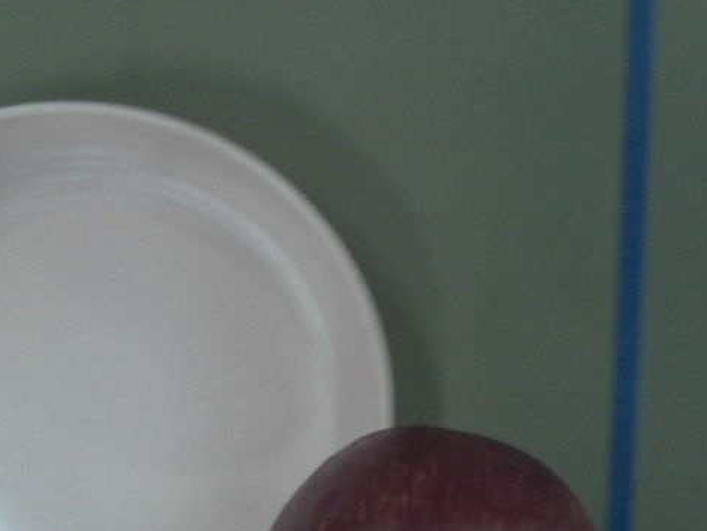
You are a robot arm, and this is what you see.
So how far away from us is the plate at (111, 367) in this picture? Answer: 27 cm from the camera.
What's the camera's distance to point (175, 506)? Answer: Depth: 28 cm.
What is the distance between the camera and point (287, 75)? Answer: Close to 27 cm.
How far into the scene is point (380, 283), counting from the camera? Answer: Approximately 28 cm.
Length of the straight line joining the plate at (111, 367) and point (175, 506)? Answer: Estimated: 6 cm.
